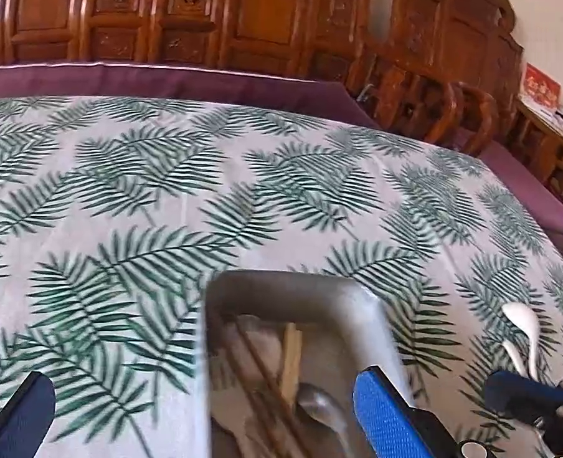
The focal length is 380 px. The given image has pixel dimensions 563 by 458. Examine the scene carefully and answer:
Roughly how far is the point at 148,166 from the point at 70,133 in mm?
134

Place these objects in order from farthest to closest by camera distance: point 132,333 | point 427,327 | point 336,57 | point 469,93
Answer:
point 336,57, point 469,93, point 427,327, point 132,333

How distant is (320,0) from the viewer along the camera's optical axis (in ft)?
3.687

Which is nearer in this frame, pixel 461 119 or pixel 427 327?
pixel 427 327

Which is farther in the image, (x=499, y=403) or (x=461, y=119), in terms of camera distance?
(x=461, y=119)

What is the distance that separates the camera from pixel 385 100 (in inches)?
41.92

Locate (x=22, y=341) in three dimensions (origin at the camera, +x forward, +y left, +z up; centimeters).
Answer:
(21.0, 17.5, -7.5)

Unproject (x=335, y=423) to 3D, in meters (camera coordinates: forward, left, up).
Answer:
(0.234, -0.041, -0.129)

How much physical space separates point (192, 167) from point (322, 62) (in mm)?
973

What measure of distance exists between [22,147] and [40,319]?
0.271 meters

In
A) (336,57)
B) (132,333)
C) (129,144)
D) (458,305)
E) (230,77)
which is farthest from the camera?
(336,57)

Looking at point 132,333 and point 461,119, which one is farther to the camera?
point 461,119

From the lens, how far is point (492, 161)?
114.4 centimetres

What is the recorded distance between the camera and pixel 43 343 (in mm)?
215

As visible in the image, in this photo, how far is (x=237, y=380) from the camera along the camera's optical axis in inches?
9.29

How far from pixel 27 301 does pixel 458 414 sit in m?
0.354

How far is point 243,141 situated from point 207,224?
19.0 centimetres

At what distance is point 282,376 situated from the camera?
0.814ft

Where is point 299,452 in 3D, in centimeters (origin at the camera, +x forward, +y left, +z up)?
(21.0, -1.6, -13.7)

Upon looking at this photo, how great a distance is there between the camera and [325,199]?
1.470 feet

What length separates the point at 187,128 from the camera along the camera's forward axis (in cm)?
50.7

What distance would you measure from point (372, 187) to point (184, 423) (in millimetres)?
392

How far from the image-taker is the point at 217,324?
0.808ft
